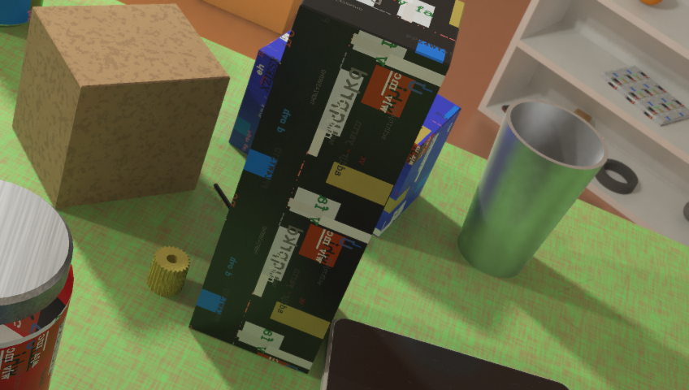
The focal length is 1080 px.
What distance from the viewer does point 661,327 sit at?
29.58 inches

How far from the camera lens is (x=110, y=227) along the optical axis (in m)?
0.649

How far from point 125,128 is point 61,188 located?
2.07 inches

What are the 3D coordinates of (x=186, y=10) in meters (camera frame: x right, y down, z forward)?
(-0.382, -0.445, 2.613)

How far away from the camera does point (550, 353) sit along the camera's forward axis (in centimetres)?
69.3

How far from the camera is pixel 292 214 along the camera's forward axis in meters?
0.548

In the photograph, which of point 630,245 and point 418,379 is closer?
point 418,379

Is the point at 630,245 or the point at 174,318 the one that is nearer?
the point at 174,318

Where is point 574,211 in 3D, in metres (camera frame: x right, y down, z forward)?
(0.176, 0.013, 0.826)

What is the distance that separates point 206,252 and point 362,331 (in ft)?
0.353

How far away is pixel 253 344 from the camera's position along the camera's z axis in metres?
0.606

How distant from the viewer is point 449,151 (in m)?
0.834

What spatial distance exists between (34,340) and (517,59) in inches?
91.72

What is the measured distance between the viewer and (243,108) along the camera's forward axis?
73.1cm

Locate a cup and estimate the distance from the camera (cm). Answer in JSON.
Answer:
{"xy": [528, 184], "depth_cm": 67.7}

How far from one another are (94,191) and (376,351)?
19.5cm

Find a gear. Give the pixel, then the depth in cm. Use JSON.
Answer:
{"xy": [168, 271], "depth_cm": 60.8}

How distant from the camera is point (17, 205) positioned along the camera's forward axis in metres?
0.441

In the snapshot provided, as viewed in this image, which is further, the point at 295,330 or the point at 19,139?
the point at 19,139
